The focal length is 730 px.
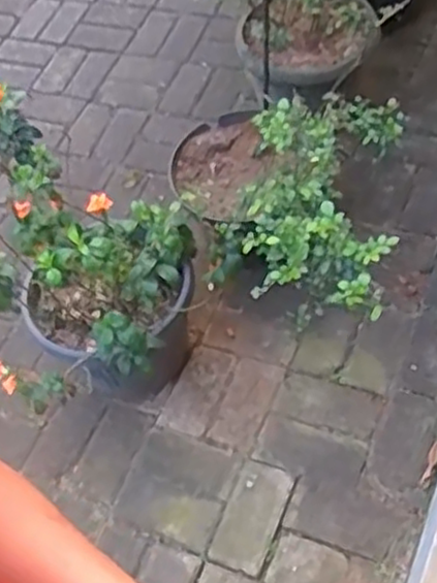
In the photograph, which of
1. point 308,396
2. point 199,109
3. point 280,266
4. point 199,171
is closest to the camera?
point 280,266

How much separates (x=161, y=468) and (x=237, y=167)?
672mm

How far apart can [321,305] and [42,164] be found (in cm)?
53.3

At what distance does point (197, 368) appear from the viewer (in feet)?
5.144

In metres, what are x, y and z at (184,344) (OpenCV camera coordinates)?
(-0.075, 0.117, 1.607)

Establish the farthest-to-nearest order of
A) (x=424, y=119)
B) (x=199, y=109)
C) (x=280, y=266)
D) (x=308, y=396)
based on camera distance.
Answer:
1. (x=199, y=109)
2. (x=424, y=119)
3. (x=308, y=396)
4. (x=280, y=266)

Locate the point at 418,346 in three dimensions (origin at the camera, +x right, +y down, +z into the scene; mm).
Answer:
(419, 116, 1533)

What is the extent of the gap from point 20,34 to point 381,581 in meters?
1.960

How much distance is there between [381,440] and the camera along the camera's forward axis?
4.676 ft

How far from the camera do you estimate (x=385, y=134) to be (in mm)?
1269

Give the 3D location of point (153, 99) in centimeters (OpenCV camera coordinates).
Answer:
(-18.4, -53.9, 210.9)

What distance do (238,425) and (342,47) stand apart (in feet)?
2.950

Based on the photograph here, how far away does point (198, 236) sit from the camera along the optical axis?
147.6cm

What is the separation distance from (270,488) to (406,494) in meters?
0.253

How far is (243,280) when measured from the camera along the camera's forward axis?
1678 millimetres

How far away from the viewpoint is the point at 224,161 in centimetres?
164.6

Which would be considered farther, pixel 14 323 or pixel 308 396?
pixel 14 323

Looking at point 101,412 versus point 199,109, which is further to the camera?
point 199,109

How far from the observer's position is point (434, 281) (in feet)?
5.347

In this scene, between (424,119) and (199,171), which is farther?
(424,119)

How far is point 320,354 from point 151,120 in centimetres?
89.4

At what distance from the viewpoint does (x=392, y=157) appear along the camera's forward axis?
1834mm

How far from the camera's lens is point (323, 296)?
1262mm
